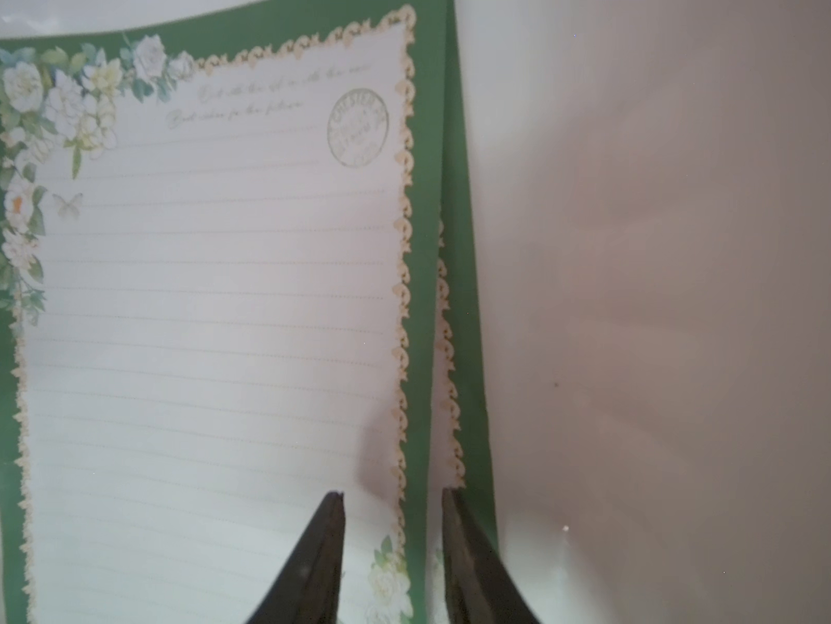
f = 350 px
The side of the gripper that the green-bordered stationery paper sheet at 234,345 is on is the left.
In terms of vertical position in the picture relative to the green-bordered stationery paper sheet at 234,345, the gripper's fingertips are further down.
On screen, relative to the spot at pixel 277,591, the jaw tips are higher.
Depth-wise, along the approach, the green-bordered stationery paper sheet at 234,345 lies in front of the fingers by 39 mm.
